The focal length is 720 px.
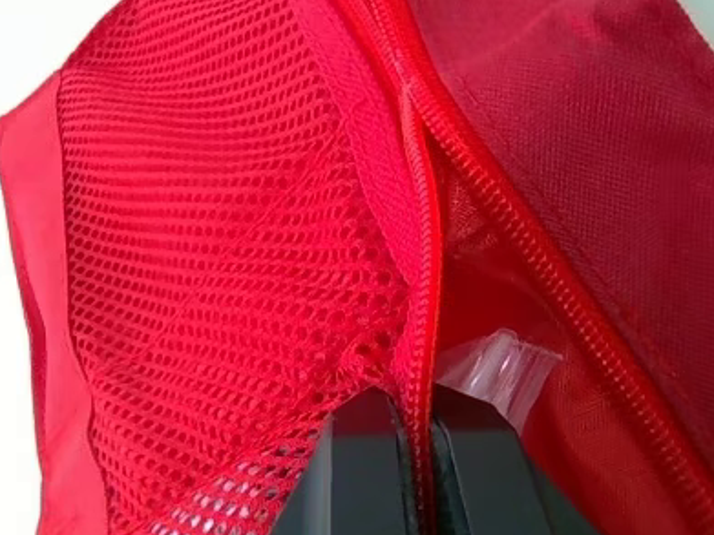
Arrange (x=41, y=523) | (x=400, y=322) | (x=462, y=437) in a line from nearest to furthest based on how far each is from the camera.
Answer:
(x=462, y=437), (x=400, y=322), (x=41, y=523)

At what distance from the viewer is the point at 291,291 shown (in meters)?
0.123

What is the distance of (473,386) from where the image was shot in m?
0.104

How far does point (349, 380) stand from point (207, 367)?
34mm

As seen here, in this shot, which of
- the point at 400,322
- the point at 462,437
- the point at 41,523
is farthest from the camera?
the point at 41,523

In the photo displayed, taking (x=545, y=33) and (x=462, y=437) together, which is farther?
(x=545, y=33)

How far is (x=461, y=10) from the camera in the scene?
125mm

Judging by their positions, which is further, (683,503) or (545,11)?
(545,11)

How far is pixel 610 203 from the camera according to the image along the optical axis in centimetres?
10.4

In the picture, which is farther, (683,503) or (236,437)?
(236,437)

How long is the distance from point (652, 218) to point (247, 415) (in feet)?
0.230

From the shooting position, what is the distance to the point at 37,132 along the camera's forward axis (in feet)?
0.638

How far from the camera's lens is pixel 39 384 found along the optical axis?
175 millimetres

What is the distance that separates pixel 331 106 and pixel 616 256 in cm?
5.9

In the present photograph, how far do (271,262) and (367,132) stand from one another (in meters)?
0.028

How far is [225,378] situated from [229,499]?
23 millimetres

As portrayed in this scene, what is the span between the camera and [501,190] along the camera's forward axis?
9.9 centimetres

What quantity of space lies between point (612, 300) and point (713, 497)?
2.8 cm

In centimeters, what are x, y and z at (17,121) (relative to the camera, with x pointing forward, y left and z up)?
(20.3, 9.5, 4.1)

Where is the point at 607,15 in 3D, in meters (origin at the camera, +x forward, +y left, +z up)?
(0.122, -0.041, 0.041)

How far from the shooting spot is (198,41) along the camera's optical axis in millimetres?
169

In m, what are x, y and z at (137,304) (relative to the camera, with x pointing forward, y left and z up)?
(0.152, 0.047, -0.008)

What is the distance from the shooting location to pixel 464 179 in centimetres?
10.1
